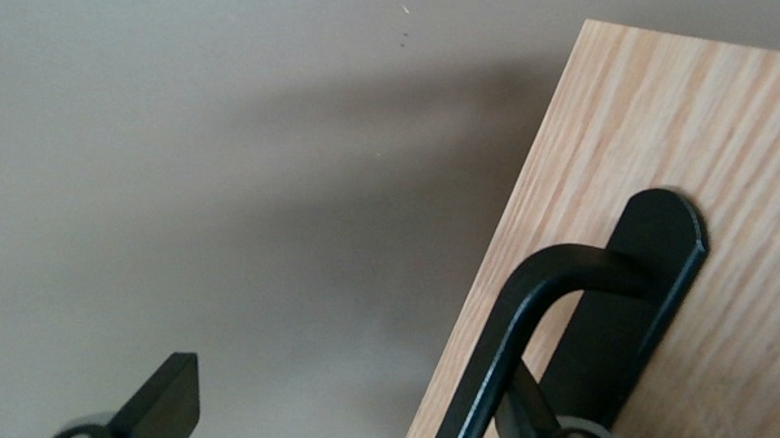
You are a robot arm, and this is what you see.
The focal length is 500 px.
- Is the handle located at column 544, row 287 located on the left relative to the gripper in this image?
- No.
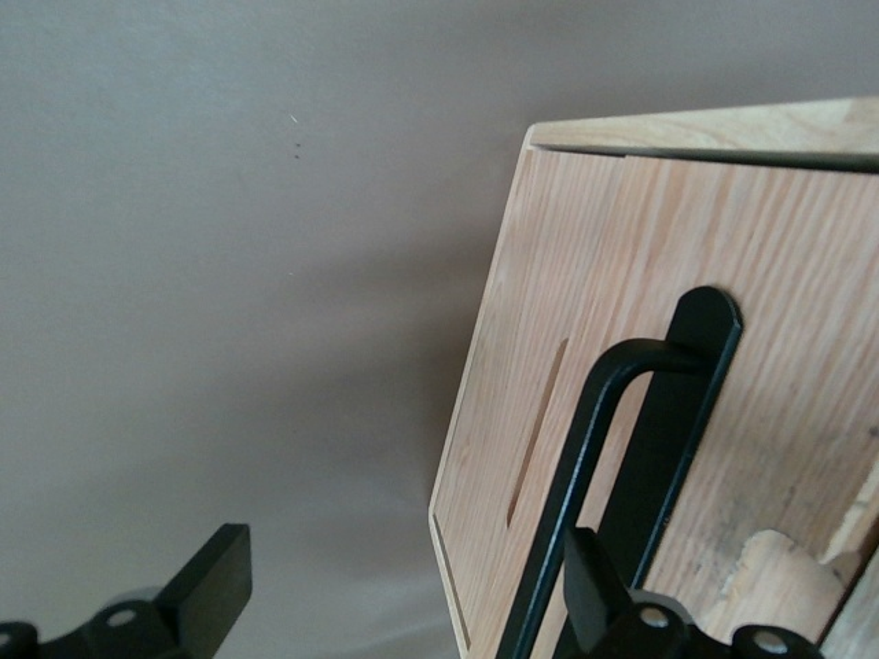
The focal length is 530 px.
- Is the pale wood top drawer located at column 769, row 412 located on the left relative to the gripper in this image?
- No.
